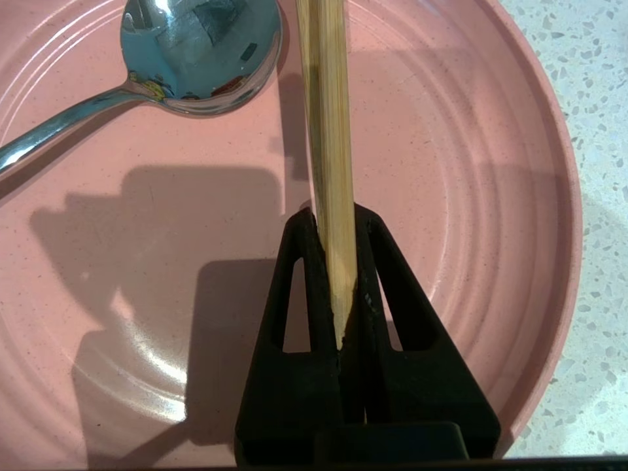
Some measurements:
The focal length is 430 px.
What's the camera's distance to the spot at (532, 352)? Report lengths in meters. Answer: The spot at (532, 352) sits about 0.121 meters away.
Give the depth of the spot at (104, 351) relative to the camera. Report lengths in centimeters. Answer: About 13.2 centimeters from the camera.
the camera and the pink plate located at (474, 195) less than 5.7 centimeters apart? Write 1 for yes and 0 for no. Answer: 0
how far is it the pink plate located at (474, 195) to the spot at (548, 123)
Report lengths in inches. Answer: I get 1.2 inches.
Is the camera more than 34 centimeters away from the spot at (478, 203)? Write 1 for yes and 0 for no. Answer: 0
